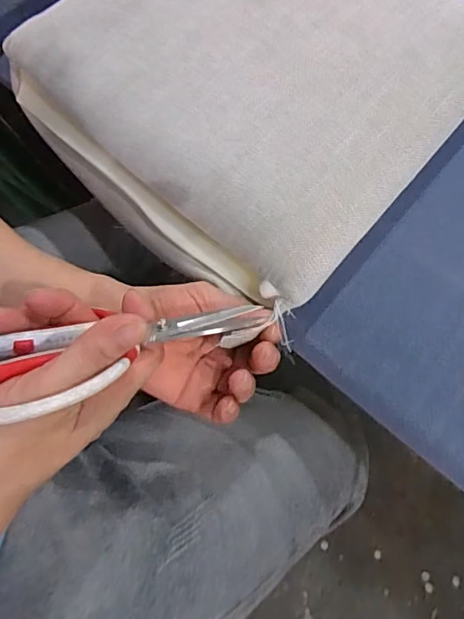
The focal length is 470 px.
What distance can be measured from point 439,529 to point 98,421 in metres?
0.982

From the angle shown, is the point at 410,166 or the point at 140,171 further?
the point at 140,171

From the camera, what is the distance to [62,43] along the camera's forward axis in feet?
1.538

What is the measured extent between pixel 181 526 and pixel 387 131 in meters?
0.365

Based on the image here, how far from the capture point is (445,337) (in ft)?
1.296

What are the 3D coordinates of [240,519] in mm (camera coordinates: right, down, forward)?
(13, 160, 460)

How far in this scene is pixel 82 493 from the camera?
44.1 centimetres

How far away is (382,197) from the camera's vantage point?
0.381 m

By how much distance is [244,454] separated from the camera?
1.567 ft

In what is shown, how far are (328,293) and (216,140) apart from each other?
17.2cm

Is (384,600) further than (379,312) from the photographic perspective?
Yes

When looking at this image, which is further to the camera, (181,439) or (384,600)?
(384,600)

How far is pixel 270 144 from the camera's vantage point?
0.396 m

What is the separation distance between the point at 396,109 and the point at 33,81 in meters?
0.391

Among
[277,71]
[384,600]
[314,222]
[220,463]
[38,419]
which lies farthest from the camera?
[384,600]

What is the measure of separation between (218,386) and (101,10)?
0.404 meters

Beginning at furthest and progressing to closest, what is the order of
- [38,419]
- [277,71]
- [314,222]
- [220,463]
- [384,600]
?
1. [384,600]
2. [220,463]
3. [277,71]
4. [314,222]
5. [38,419]

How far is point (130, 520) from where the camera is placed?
0.427 metres

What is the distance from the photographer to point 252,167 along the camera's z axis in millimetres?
394

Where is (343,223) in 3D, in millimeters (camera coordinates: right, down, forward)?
(93, -74, 378)

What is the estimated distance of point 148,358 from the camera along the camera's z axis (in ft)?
1.120

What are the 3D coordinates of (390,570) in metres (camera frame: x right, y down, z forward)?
(0.311, 0.460, 1.025)

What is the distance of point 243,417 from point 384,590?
69.0 cm
